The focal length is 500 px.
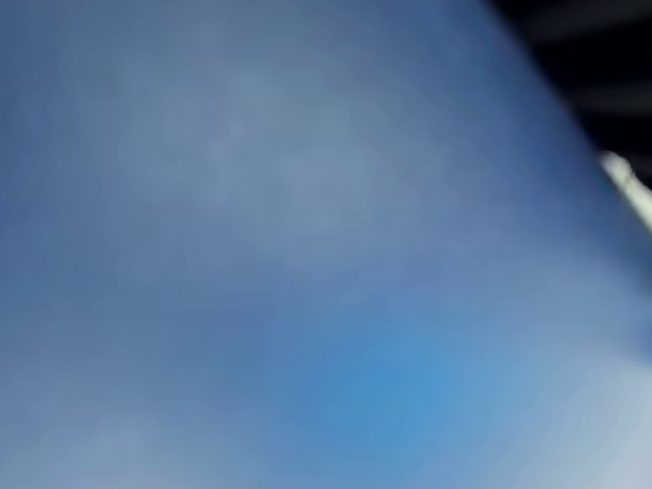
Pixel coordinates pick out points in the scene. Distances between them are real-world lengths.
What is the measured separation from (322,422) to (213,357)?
0.025 meters

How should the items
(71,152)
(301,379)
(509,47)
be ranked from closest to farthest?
1. (71,152)
2. (301,379)
3. (509,47)

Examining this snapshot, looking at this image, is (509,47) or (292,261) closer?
(292,261)

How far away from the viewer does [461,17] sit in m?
0.101

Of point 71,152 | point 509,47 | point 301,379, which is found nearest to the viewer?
point 71,152

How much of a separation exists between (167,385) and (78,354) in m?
0.013

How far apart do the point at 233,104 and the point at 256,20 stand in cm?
1.3

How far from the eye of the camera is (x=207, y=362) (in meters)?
0.077

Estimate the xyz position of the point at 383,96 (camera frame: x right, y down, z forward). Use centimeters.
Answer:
(1.1, -2.6, 9.2)

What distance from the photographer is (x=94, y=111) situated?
68mm

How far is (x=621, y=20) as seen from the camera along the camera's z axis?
0.098m

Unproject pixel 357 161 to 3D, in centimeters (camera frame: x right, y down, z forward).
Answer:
(0.6, -1.5, 9.0)

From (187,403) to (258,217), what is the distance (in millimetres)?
30

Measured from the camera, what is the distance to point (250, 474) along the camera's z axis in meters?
0.083

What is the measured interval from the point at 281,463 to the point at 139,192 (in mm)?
50

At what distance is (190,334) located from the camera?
7.6 cm

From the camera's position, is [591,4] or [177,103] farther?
[591,4]

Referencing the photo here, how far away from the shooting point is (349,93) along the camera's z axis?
0.290 ft

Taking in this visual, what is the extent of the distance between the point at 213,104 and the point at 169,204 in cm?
1.5

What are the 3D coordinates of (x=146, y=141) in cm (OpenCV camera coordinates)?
(-2.3, -1.3, 7.1)

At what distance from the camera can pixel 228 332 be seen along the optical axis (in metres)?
0.079

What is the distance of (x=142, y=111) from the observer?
7.1cm

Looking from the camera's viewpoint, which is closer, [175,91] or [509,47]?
[175,91]
